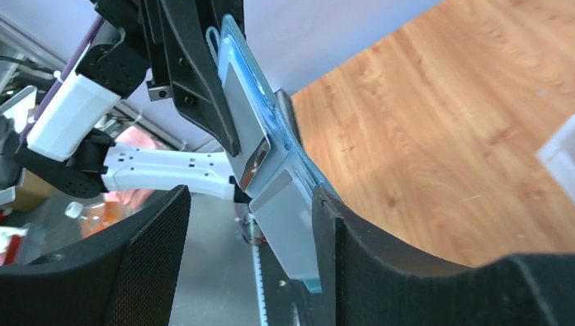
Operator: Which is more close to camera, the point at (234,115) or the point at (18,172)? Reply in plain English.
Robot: In the comparison between the point at (234,115) and the point at (18,172), the closer to the camera is the point at (234,115).
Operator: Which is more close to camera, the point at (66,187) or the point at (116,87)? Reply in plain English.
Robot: Between the point at (66,187) and the point at (116,87), the one more in the foreground is the point at (116,87).
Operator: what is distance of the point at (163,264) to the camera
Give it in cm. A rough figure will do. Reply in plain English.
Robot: The depth at the point at (163,264) is 11 cm.
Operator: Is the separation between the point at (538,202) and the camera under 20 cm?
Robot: Nope.
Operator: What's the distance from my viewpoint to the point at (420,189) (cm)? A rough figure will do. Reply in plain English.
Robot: The point at (420,189) sits 53 cm from the camera.
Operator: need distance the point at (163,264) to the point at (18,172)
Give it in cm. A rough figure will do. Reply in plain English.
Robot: The point at (18,172) lies at a distance from the point at (163,264) of about 57 cm.
